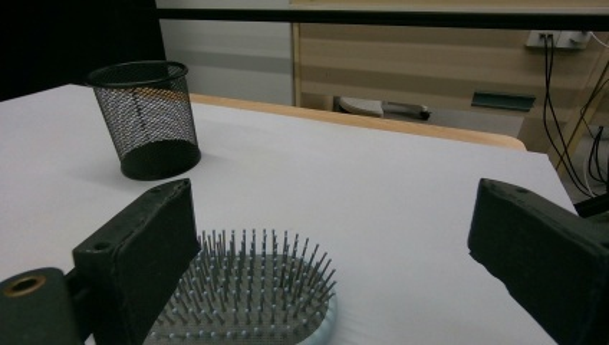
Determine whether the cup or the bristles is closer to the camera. bristles
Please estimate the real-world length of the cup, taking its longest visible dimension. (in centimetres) 12.5
